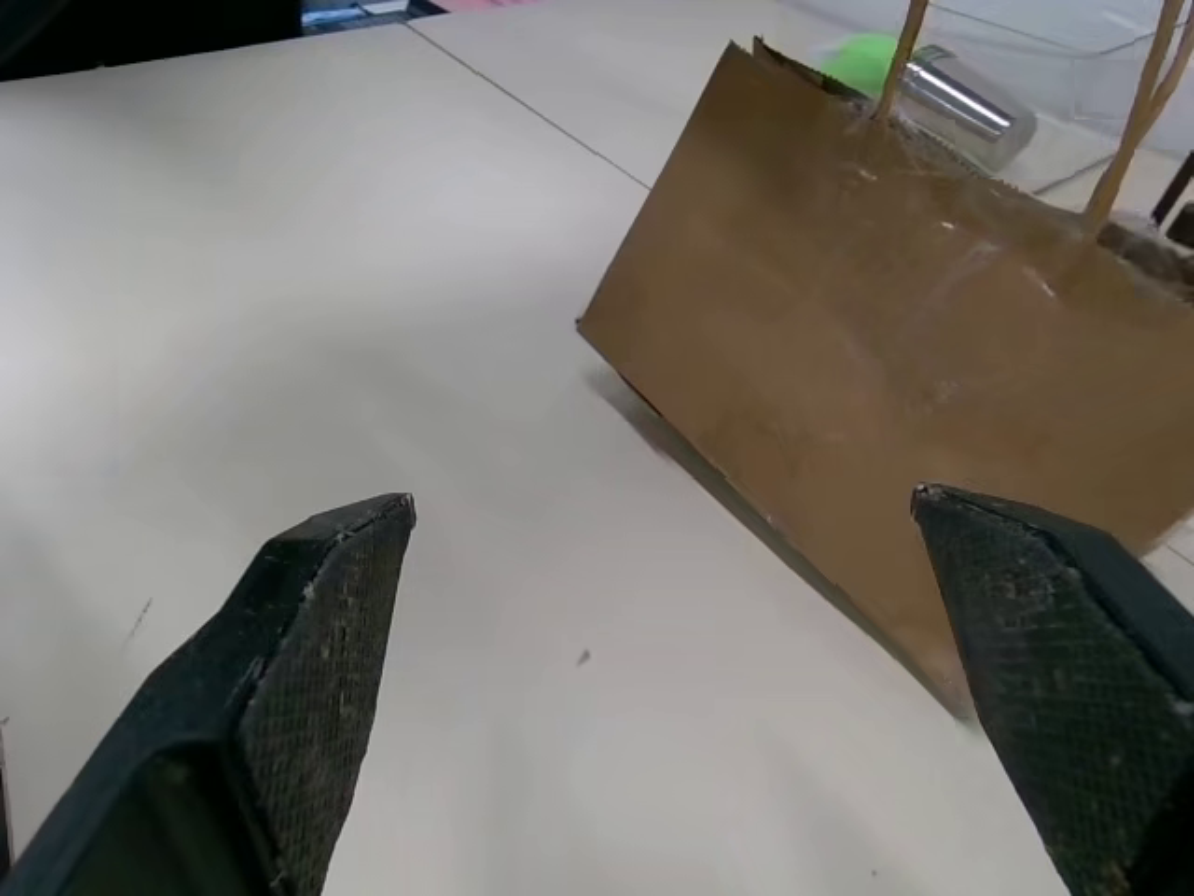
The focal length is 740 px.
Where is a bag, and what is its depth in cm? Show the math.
Position in the image: (864, 322)
Opposite edges: (741, 494), (1037, 202)
Apparent size = √((1037 - 741)² + (494 - 202)²) = 416 px
True size ≈ 12.7 cm
Distance = focal length · true size / apparent size = 740 · 12.7 / 416 = 22.6 cm
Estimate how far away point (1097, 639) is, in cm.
6.6
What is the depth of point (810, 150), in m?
0.233
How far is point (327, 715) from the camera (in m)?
0.072
